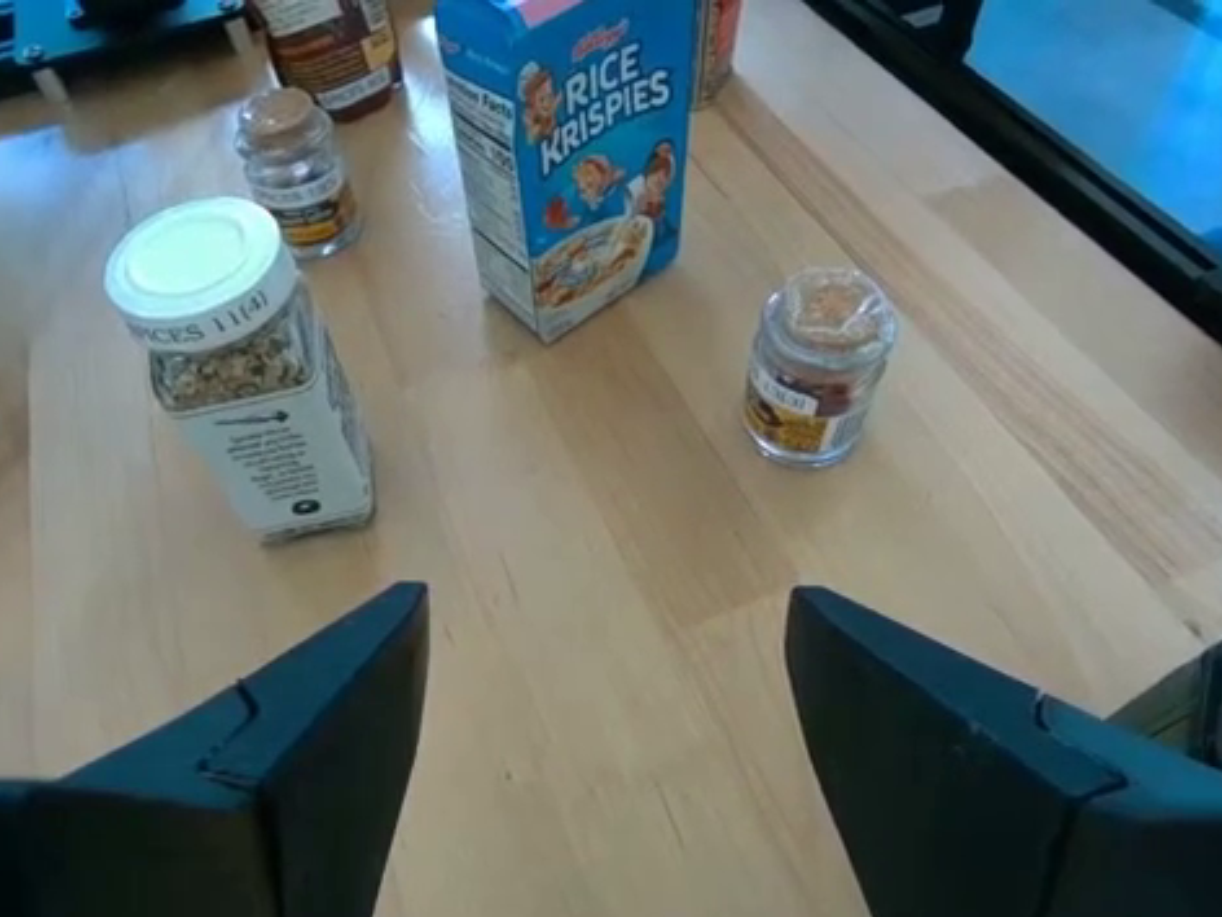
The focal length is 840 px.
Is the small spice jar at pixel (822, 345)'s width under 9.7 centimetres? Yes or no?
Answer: Yes
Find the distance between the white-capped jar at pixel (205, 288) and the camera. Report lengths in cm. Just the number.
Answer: 19.9
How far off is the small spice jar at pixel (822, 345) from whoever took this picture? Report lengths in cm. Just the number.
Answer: 24.5
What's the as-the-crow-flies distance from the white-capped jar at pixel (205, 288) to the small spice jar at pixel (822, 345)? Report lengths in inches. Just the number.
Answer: 6.7
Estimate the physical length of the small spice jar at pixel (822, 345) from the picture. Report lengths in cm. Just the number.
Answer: 6.5
